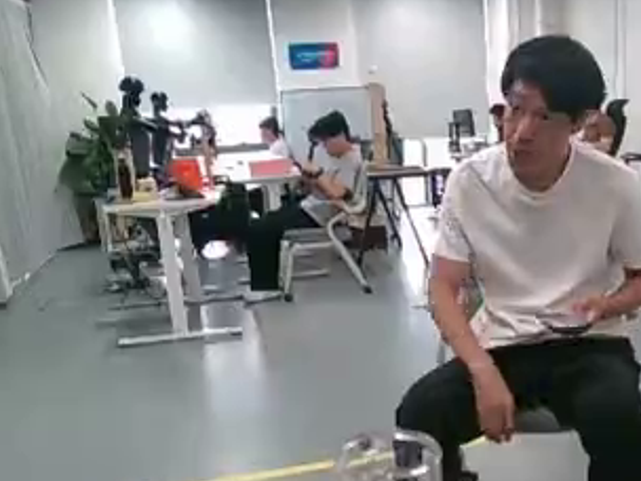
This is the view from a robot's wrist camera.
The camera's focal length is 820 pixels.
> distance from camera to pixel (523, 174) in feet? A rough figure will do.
5
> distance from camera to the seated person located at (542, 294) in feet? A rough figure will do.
5
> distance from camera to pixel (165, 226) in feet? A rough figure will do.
14
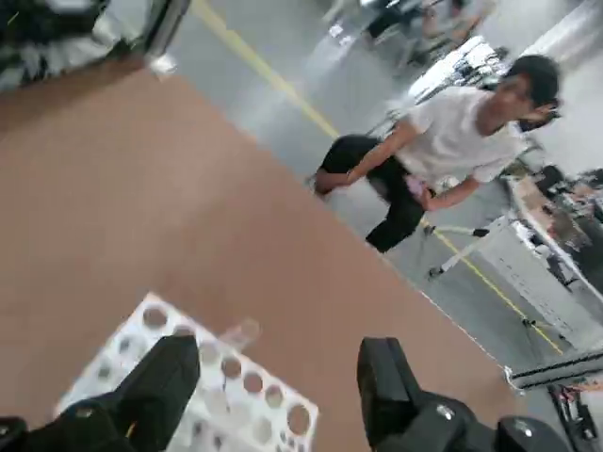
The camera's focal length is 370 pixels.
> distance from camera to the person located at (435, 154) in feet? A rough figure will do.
5
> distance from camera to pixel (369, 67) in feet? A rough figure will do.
14
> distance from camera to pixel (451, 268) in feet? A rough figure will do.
9
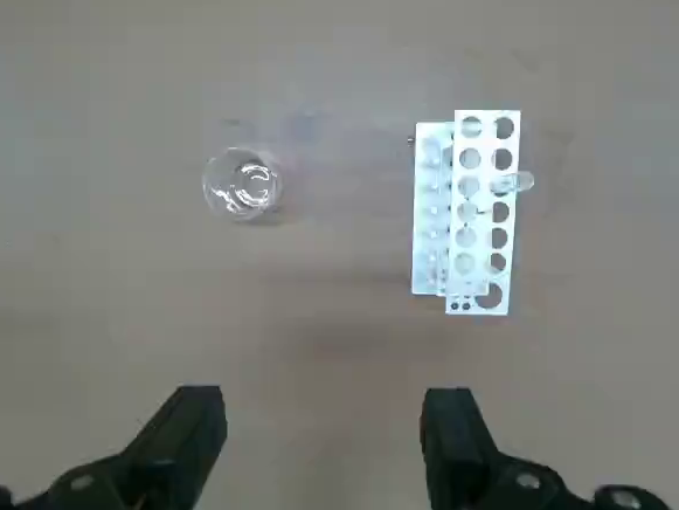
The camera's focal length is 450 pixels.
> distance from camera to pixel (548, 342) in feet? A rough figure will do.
2
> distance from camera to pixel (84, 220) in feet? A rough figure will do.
2
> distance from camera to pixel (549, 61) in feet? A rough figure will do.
2
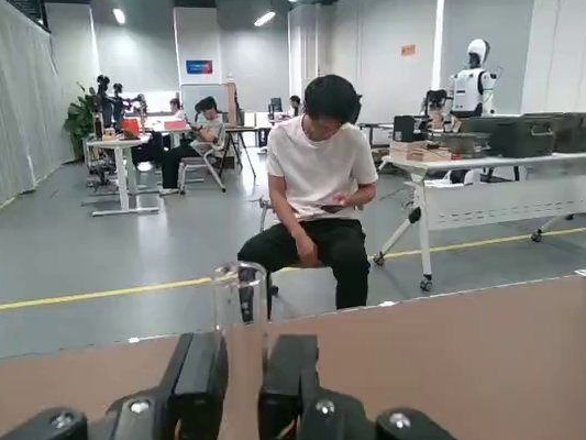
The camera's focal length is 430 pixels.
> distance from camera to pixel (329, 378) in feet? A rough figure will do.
2
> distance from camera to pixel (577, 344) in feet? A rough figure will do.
2
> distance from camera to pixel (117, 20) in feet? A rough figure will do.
20
